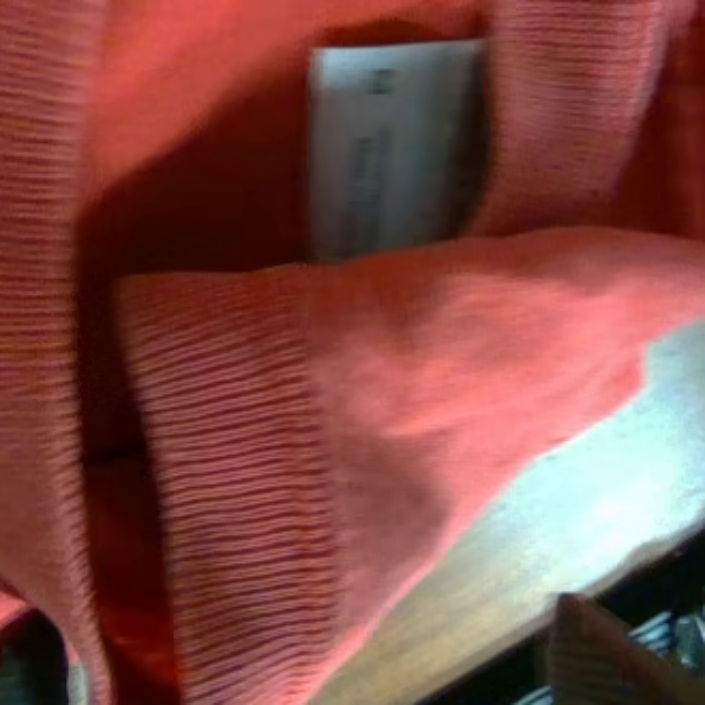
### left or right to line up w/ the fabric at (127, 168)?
I'm going with left.

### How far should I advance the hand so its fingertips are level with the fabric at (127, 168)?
47 millimeters.

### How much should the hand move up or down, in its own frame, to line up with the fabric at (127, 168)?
Should be 54 millimeters up.

